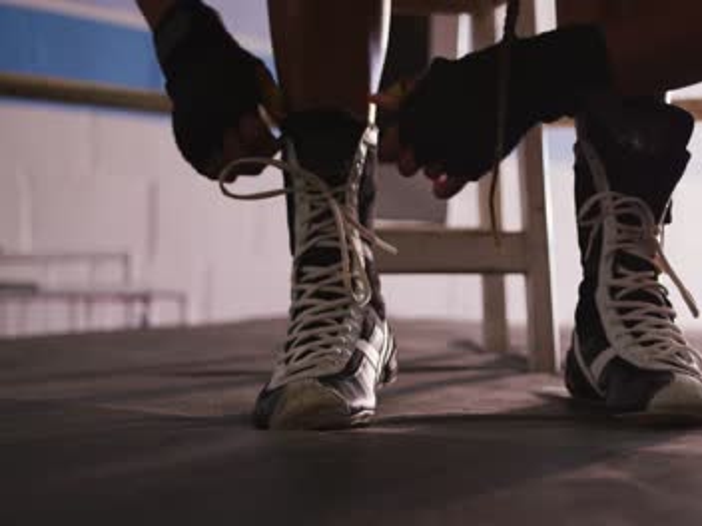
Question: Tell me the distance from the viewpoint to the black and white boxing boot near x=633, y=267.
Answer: About 117.4 centimeters

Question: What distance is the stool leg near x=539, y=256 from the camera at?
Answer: About 164.5 centimeters

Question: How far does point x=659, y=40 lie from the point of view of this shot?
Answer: About 111.2 centimeters

